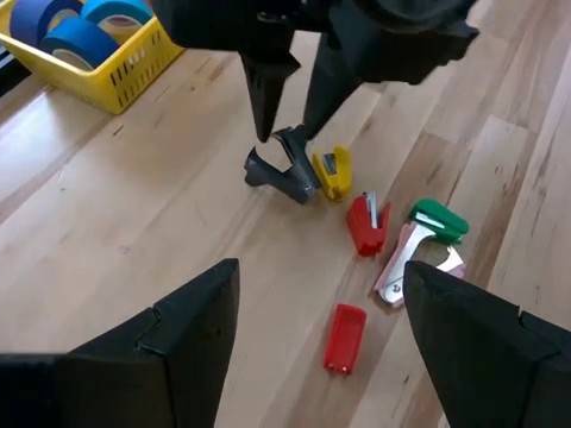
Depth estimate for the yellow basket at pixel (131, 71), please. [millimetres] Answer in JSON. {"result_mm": 299}
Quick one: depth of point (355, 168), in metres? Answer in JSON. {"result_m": 0.300}
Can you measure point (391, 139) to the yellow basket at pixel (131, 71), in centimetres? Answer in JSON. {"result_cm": 21.3}
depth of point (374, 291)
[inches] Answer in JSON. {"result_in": 10.0}
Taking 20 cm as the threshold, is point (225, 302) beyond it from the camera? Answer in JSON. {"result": false}
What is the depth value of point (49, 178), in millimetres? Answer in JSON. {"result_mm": 286}
